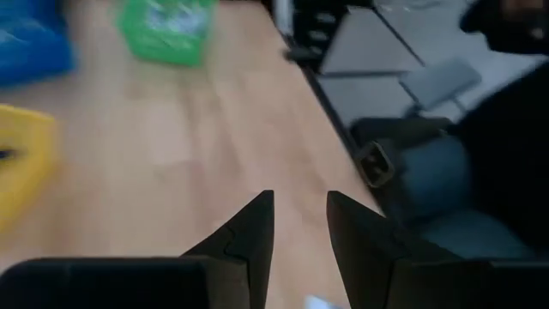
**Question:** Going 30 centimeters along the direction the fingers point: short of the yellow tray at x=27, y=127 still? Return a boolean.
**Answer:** false

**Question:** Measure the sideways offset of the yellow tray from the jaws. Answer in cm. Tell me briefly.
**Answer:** 24 centimeters to the left or so.

